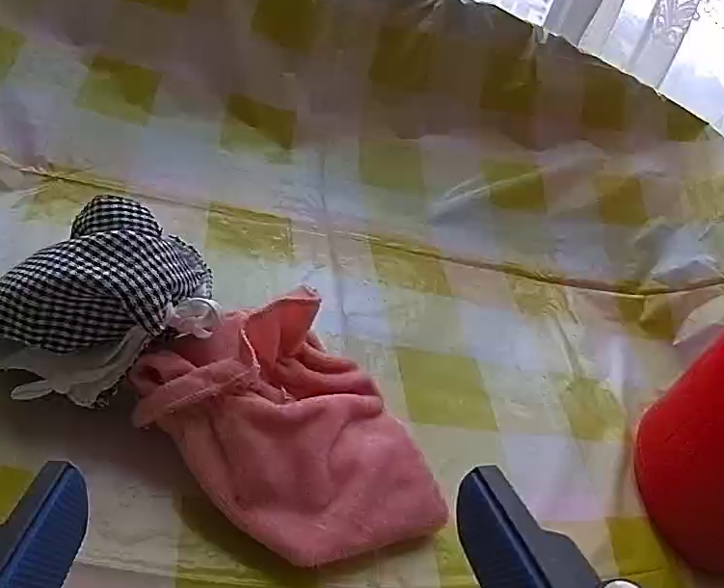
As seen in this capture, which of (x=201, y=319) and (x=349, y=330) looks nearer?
(x=201, y=319)

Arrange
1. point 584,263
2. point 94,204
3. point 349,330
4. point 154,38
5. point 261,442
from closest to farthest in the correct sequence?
point 261,442
point 94,204
point 349,330
point 154,38
point 584,263

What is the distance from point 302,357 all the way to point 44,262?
11.4 cm

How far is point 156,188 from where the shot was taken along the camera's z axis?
370 millimetres

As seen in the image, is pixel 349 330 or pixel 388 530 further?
pixel 349 330

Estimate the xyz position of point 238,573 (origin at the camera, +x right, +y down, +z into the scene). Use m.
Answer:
(-0.045, 0.107, 0.206)

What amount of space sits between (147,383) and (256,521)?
0.07 m

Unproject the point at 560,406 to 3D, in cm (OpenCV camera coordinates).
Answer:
(12.6, 6.9, 35.5)

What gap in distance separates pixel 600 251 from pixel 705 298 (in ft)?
0.35

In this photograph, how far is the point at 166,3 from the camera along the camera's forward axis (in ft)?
1.36

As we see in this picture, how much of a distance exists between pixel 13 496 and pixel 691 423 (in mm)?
340

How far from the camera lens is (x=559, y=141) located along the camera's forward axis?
535 millimetres

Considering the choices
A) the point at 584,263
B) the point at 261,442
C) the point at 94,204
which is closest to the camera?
the point at 261,442

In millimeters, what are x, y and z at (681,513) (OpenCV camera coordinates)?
(188, 121, 289)

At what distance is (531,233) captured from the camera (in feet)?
1.58

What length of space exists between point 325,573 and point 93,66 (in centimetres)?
38.3

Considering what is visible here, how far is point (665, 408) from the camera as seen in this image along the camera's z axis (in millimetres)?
328

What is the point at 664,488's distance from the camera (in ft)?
0.99

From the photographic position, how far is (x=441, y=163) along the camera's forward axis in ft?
1.64

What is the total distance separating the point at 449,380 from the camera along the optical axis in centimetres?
33.6

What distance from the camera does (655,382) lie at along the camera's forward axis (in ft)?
1.38

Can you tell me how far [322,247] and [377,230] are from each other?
0.176 ft

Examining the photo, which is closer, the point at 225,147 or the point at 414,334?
the point at 414,334
